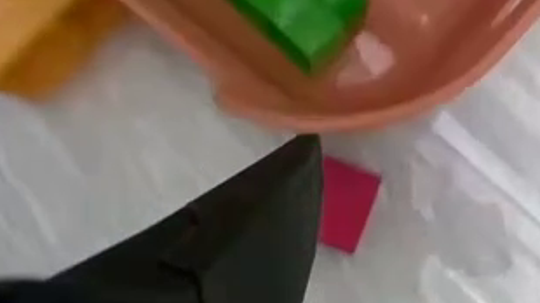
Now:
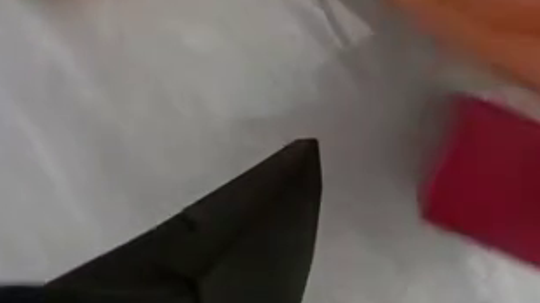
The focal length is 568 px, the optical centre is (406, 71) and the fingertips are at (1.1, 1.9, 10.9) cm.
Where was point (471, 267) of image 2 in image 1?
[344, 266]
